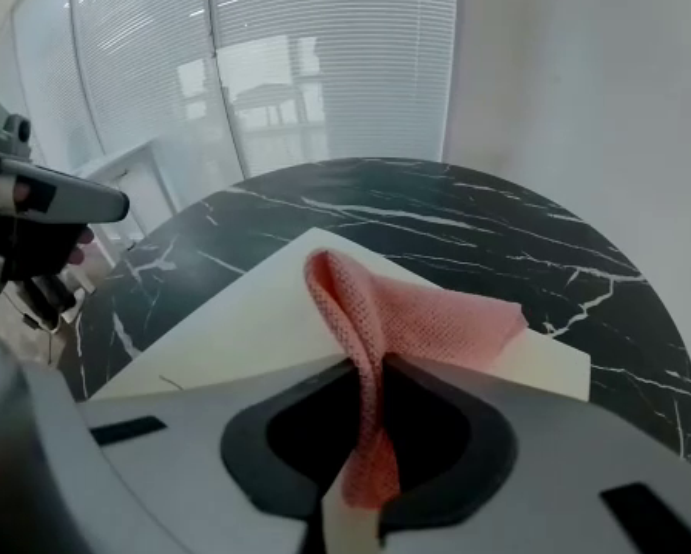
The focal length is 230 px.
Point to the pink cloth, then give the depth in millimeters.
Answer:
[412,318], 117 millimeters

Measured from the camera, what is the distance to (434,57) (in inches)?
26.36

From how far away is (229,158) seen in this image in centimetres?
111.2

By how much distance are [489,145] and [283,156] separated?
1.037m

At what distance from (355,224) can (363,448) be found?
0.861ft

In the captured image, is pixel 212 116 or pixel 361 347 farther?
pixel 212 116

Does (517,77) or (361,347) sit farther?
(517,77)

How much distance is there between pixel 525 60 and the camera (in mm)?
513

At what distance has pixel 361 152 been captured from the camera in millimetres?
1036

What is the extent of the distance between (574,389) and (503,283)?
14.5 cm

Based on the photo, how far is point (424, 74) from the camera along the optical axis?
2.401 feet

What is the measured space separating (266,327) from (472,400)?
124mm

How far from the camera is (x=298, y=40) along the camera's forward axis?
0.686 meters

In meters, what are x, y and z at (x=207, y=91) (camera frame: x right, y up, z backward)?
(-0.713, 0.858, -0.856)

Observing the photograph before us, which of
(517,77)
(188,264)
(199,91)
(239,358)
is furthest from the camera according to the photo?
(199,91)

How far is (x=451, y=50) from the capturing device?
2.062 ft

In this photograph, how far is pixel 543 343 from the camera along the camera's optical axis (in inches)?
4.62

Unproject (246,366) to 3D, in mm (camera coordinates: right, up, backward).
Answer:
(-59, -53, -133)
